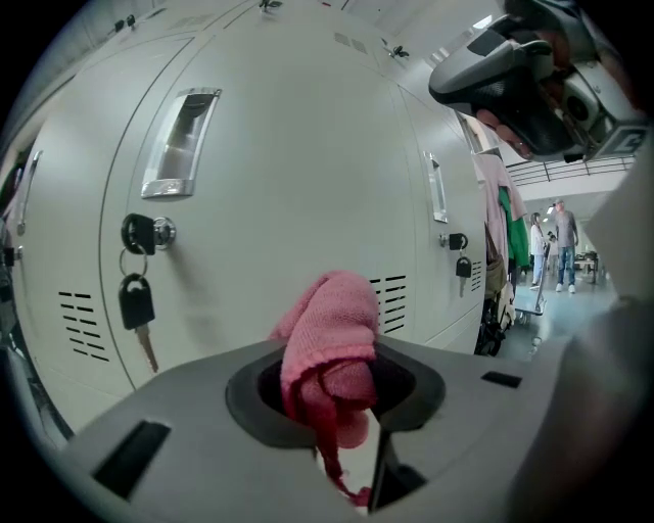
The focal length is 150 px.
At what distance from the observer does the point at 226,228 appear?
0.088 m

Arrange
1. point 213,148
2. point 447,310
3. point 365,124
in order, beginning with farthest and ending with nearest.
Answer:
point 447,310 → point 365,124 → point 213,148

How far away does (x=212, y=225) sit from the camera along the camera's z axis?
0.084m

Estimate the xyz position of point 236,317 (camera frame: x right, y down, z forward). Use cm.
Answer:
(-6.1, 3.9, 9.0)

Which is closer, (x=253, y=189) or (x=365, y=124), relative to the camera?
(x=253, y=189)

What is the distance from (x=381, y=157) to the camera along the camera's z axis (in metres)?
0.139

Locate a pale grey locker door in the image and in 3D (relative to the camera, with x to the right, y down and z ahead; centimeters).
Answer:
[297, 175], at (-2.3, -6.3, 10.6)

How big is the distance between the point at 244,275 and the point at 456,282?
28.3 cm

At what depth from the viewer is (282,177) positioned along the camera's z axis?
0.101 metres

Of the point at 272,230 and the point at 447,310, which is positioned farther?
the point at 447,310

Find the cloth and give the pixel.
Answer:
(332,328)

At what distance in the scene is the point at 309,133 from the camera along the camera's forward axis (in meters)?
0.108

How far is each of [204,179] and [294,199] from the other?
0.064 m

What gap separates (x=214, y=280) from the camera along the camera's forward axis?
8.5cm

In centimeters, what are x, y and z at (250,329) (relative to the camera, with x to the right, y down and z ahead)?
(-5.3, 4.8, 9.4)

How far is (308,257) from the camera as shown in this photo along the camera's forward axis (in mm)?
110

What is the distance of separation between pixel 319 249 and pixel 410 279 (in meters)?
0.108

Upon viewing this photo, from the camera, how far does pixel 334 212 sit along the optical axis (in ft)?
0.387

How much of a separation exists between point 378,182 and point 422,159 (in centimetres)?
10.6
